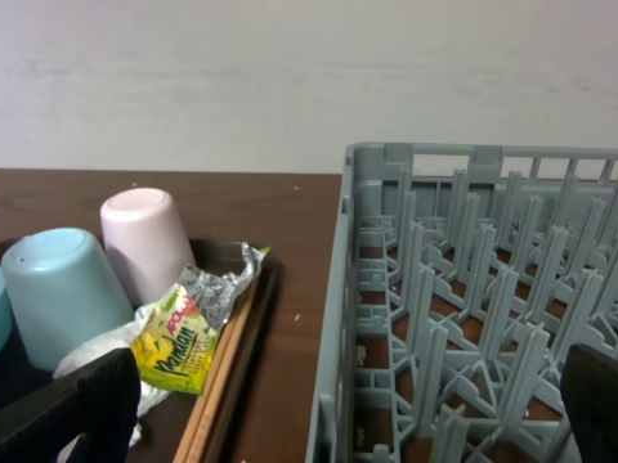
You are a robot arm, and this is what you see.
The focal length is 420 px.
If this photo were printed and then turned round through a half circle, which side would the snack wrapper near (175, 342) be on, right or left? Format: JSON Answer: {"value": "right"}
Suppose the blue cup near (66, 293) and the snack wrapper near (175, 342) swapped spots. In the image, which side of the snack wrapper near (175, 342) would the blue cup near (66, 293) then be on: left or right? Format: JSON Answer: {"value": "right"}
